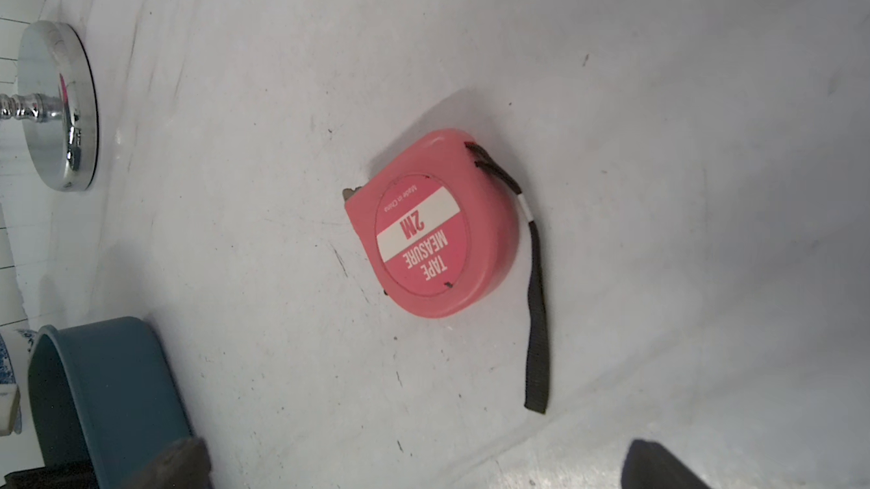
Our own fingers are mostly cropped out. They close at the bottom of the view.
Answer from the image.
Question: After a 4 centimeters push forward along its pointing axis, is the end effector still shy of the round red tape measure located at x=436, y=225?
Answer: Yes.

